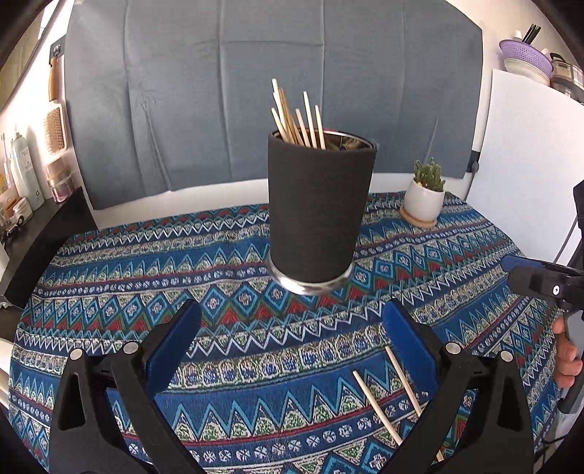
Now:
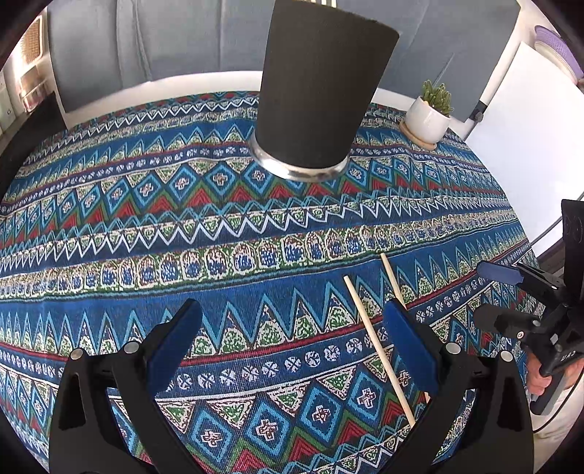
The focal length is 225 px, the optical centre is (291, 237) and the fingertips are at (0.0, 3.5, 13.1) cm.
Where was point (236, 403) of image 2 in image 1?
[267, 470]
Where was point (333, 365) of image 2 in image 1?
[347, 439]
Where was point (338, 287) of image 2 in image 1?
[348, 380]
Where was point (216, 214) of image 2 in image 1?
[245, 331]
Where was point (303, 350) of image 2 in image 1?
[321, 430]
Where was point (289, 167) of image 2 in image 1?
[302, 284]
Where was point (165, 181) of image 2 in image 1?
[198, 300]
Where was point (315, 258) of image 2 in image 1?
[328, 360]
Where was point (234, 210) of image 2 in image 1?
[259, 326]
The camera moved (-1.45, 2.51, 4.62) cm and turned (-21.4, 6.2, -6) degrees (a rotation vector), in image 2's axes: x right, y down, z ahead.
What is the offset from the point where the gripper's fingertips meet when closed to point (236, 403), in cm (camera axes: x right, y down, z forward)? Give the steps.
In image 1: (267, 470)
Lens distortion: too large to triangulate
Depth by eye ≈ 11.1 cm
Right of the camera ≈ -3.4 cm
Down from the camera ≈ 10.6 cm
Offset = (right, down, depth) - fingertips = (-3.4, 10.6, 11.1) - (0.0, 3.5, 13.1) = (-3.4, 7.1, -2.0) cm
Would closing now pinch that exact spot? no
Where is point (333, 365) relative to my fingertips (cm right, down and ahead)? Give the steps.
In image 1: (347, 439)
Lens distortion: too large to triangulate
Depth by eye ≈ 13.6 cm
Right of the camera ≈ 3.0 cm
Down from the camera ≈ 8.9 cm
Offset = (right, down, depth) - fingertips = (3.0, 8.9, 13.6) - (0.0, 3.5, 13.1) = (3.0, 5.4, 0.5) cm
Would closing now pinch that exact spot? no
